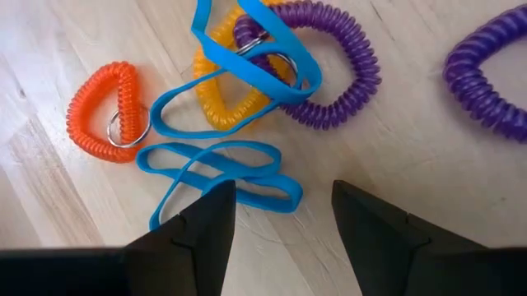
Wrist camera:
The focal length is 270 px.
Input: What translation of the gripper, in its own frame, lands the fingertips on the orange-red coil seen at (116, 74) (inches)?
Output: left: 3.2 inches, up: 1.7 inches, forward: 1.4 inches
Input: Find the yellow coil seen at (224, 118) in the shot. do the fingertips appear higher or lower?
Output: lower
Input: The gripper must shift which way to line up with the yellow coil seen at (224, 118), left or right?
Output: left
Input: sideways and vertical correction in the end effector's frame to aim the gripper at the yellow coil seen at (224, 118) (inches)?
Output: left: 1.0 inches, up: 1.1 inches
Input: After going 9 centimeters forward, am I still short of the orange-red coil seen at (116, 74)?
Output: no
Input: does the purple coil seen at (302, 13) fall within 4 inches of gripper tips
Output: yes
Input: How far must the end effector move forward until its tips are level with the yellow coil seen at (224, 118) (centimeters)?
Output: about 1.2 centimeters
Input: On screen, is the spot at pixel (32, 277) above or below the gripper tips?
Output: below
